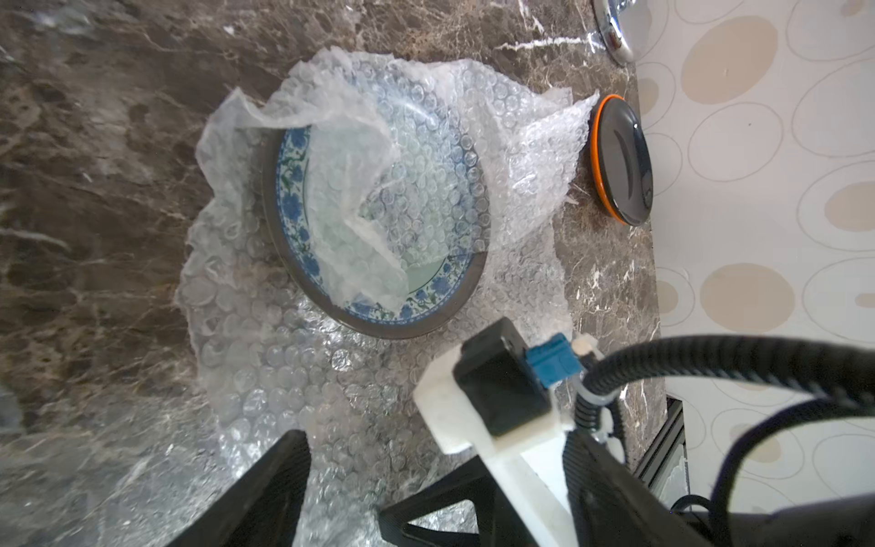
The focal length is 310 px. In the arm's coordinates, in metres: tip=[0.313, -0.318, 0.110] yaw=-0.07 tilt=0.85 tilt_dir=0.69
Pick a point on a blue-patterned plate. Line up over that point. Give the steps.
Blue-patterned plate: at (442, 281)
Going straight down, the gripper lands at: (324, 382)
Offset right in the image ≈ 0.078 m
Offset up in the image ≈ 0.054 m
Image right, in the arm's axes = (cos(yaw), sin(yaw)) = (cos(-0.07), sin(-0.07)) = (0.998, -0.070)
Image up, in the arm's axes = (-sin(yaw), cos(yaw)) = (0.070, 0.998)
Move = offset right × image right + offset up × image up = 0.078 × (0.998, -0.070) + 0.054 × (0.070, 0.998) = (0.082, 0.048) m
Target = tip + move = (0.313, -0.318) + (0.082, 0.048) = (0.395, -0.270) m
Length of the move = √(0.082² + 0.048²) = 0.095 m
Lined up before the move (within 0.02 m)? 0.095 ≥ 0.02, so no
